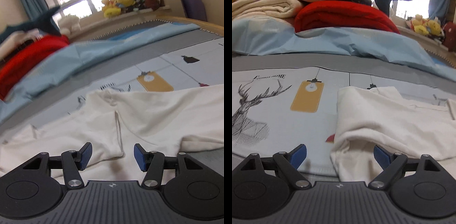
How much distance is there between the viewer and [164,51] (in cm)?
42.8

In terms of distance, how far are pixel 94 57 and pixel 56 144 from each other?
406 mm

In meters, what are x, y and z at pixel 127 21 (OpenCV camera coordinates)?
(0.135, -0.836, 0.954)

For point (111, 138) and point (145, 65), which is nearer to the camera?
point (111, 138)

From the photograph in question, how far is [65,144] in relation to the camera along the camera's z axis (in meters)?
0.277

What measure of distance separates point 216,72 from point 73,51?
22.62 inches

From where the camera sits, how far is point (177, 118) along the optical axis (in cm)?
21.9

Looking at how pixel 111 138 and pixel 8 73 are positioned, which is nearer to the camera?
pixel 111 138

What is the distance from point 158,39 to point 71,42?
31.48 inches

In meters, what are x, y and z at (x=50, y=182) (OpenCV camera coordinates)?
(-0.031, 0.035, 0.052)

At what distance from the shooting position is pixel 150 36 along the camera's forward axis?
0.543 meters

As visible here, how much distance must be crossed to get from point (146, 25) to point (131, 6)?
0.323 metres

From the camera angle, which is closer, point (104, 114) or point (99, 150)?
point (99, 150)

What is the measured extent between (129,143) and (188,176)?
0.170 meters

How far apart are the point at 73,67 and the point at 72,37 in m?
0.665

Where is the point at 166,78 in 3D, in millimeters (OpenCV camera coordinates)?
(145, -91, 313)

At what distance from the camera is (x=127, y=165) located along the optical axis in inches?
7.64

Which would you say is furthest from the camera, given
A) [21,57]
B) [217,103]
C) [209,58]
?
[21,57]

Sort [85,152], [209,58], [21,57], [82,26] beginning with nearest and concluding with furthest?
[85,152], [209,58], [21,57], [82,26]

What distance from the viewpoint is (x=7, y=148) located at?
1.034 feet

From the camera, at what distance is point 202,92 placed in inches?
9.19

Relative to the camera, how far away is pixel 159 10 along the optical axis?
89.7 cm

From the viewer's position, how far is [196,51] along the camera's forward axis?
0.359m
